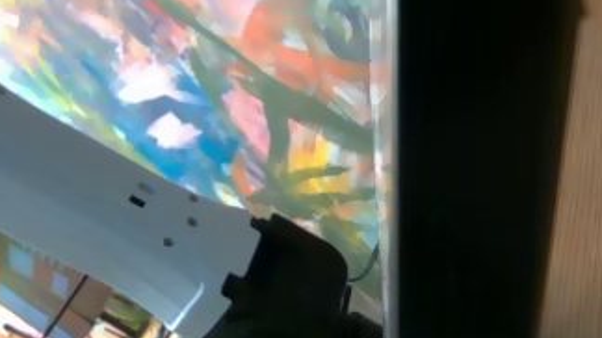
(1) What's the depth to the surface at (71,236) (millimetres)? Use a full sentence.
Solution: The estimated depth of the surface at (71,236) from the camera is 314mm.
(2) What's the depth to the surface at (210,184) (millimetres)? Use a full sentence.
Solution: The estimated depth of the surface at (210,184) from the camera is 1482mm.
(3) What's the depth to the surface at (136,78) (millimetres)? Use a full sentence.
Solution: The estimated depth of the surface at (136,78) from the camera is 1272mm.
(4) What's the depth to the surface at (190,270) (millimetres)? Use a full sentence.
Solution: The estimated depth of the surface at (190,270) from the camera is 322mm.
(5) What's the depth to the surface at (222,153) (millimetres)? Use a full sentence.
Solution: The estimated depth of the surface at (222,153) from the camera is 1364mm.
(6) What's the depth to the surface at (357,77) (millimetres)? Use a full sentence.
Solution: The estimated depth of the surface at (357,77) from the camera is 1012mm.
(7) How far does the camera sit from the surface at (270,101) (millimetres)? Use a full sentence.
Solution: The distance between the camera and the surface at (270,101) comes out to 1162mm.
